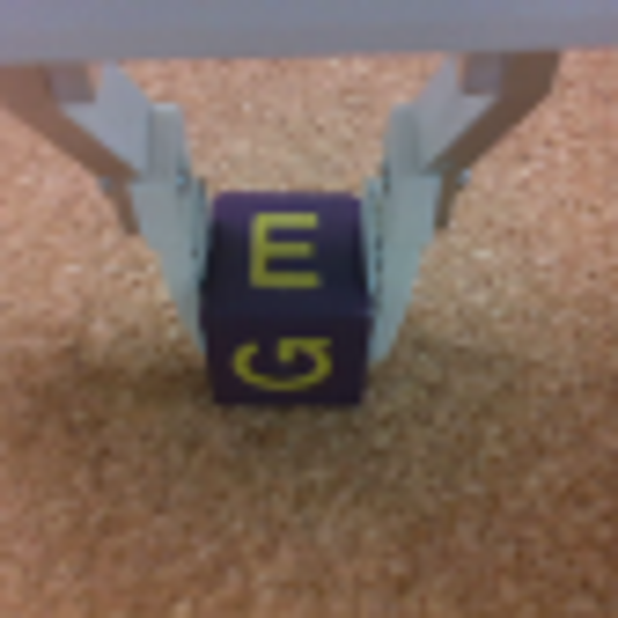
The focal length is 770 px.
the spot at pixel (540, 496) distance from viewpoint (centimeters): 16.8
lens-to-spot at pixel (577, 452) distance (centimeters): 17.6
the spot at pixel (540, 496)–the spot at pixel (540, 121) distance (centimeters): 14.4
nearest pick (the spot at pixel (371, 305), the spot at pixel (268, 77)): spot at pixel (371, 305)
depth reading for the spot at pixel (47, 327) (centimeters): 19.7
